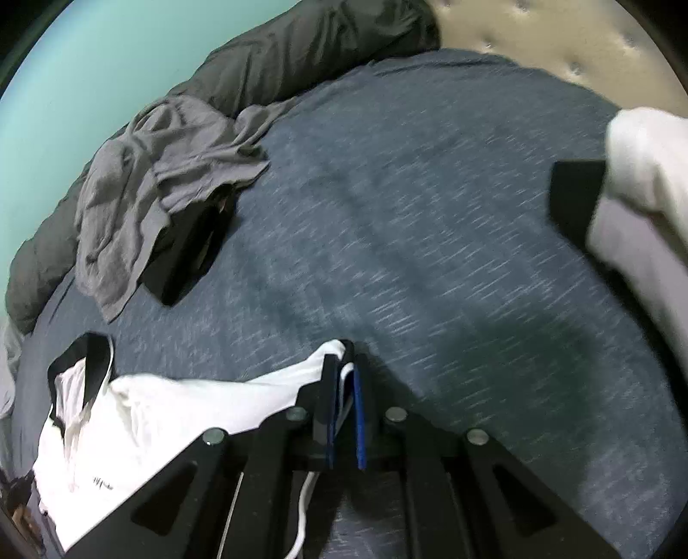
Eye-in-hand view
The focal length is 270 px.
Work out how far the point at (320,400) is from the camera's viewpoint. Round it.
9 centimetres
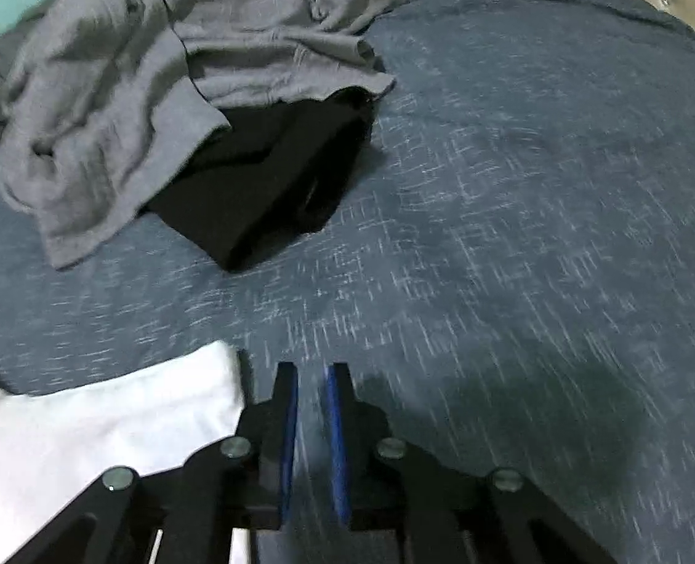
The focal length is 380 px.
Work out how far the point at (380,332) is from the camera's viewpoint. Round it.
16 centimetres
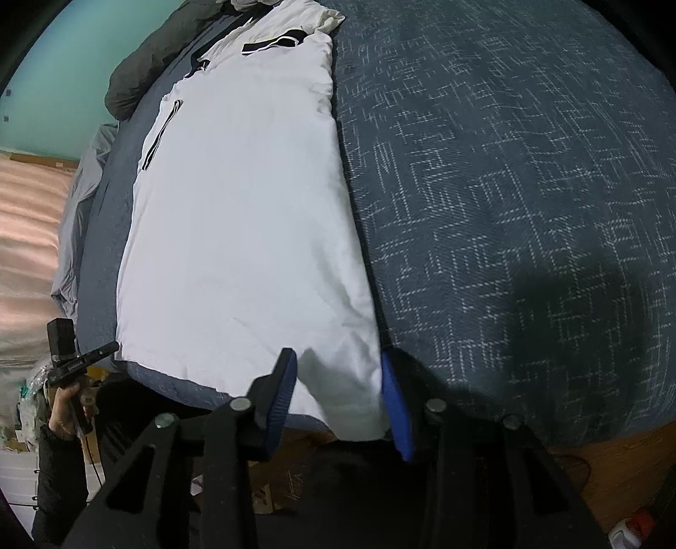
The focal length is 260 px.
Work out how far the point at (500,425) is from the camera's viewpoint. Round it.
6 centimetres
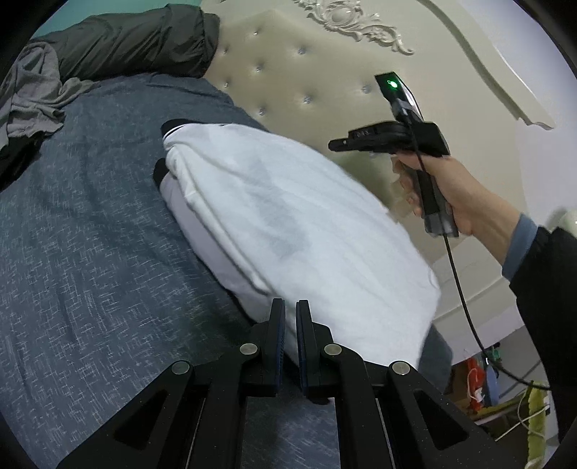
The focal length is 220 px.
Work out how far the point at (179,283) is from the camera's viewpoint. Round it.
22 centimetres
